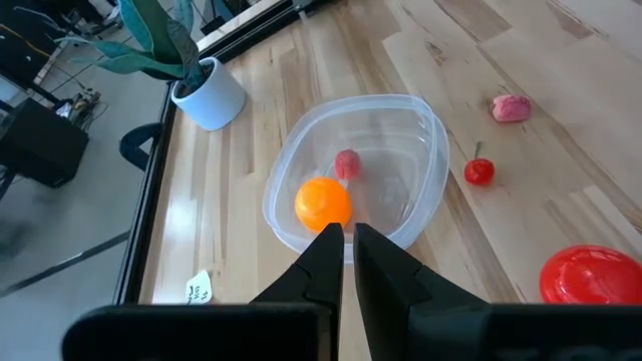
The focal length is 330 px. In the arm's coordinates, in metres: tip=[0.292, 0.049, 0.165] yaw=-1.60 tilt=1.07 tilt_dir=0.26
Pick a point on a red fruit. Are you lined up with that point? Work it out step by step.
Red fruit: at (346, 160)
Spot straight below the gripper: (450, 339)
Error right in the image ~ -0.063 m
Error up in the image ~ 0.179 m
Image right, in the arm's axes = (cos(yaw), sin(yaw)) = (cos(-1.60), sin(-1.60)) = (-0.029, -1.000)
Image up, in the arm's axes = (-sin(yaw), cos(yaw)) = (1.000, -0.029)
Move = error right * image right + error up * image up = -0.063 * (-0.029, -1.000) + 0.179 * (1.000, -0.029) = (0.181, 0.058) m
Target = tip + move = (0.292, 0.049) + (0.181, 0.058) = (0.473, 0.107) m
Length of the move = sqrt(0.181**2 + 0.058**2) = 0.190 m
Lined up (within 0.02 m)? 0.190 >= 0.02, so no
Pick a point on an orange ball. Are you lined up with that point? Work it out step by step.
Orange ball: at (322, 201)
Spot straight below the gripper: (450, 339)
Error right in the image ~ -0.078 m
Error up in the image ~ 0.116 m
Image right, in the arm's axes = (cos(yaw), sin(yaw)) = (cos(-1.60), sin(-1.60)) = (-0.029, -1.000)
Image up, in the arm's axes = (-sin(yaw), cos(yaw)) = (1.000, -0.029)
Move = error right * image right + error up * image up = -0.078 * (-0.029, -1.000) + 0.116 * (1.000, -0.029) = (0.118, 0.075) m
Target = tip + move = (0.292, 0.049) + (0.118, 0.075) = (0.410, 0.124) m
Length of the move = sqrt(0.118**2 + 0.075**2) = 0.140 m
Lined up (within 0.02 m)? 0.140 >= 0.02, so no
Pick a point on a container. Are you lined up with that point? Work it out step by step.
Container: at (384, 125)
Spot straight below the gripper: (450, 339)
Error right in the image ~ -0.018 m
Error up in the image ~ 0.222 m
Image right, in the arm's axes = (cos(yaw), sin(yaw)) = (cos(-1.60), sin(-1.60)) = (-0.029, -1.000)
Image up, in the arm's axes = (-sin(yaw), cos(yaw)) = (1.000, -0.029)
Move = error right * image right + error up * image up = -0.018 * (-0.029, -1.000) + 0.222 * (1.000, -0.029) = (0.223, 0.012) m
Target = tip + move = (0.292, 0.049) + (0.223, 0.012) = (0.515, 0.061) m
Length of the move = sqrt(0.223**2 + 0.012**2) = 0.223 m
Lined up (within 0.02 m)? 0.223 >= 0.02, so no
